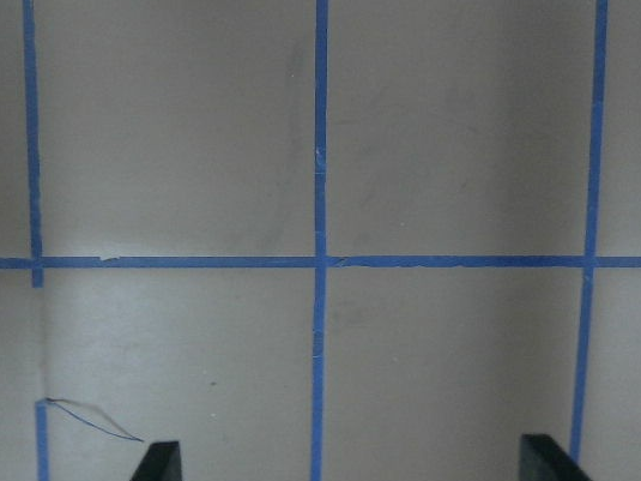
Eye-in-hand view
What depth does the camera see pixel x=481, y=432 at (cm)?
It's about 51.3 cm away.

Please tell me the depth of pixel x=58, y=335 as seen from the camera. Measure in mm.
Close to 484 mm.

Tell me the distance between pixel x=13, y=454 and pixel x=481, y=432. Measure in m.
Around 0.425 m.

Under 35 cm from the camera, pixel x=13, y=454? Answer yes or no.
No.

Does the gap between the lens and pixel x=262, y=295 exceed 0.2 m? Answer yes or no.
Yes.

